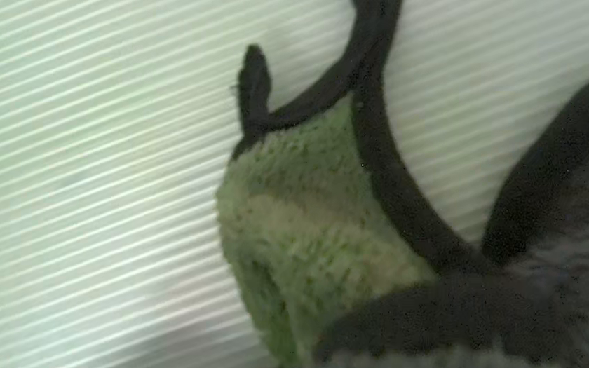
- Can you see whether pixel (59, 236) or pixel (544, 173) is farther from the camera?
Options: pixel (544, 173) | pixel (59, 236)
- pixel (59, 236)
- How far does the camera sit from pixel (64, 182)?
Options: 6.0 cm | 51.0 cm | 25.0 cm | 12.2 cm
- 12.2 cm
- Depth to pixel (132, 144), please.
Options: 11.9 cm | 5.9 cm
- 11.9 cm
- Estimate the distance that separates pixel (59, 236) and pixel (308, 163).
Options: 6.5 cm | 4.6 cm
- 6.5 cm
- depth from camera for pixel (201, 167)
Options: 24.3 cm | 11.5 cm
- 11.5 cm
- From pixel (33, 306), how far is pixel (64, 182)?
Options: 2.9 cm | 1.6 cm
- 2.9 cm
